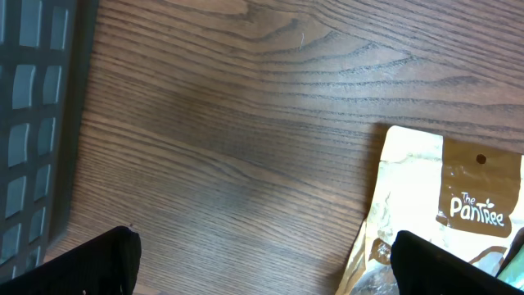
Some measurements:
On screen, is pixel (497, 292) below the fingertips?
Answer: Yes.
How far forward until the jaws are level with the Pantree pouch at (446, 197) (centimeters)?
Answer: 8.5 centimeters from the fingertips.
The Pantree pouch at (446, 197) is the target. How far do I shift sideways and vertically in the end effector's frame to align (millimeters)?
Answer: The gripper should go 133 millimeters to the right and 43 millimeters down.
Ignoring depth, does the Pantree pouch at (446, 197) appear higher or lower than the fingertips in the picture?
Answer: In the picture, the Pantree pouch at (446, 197) appears higher than the fingertips.
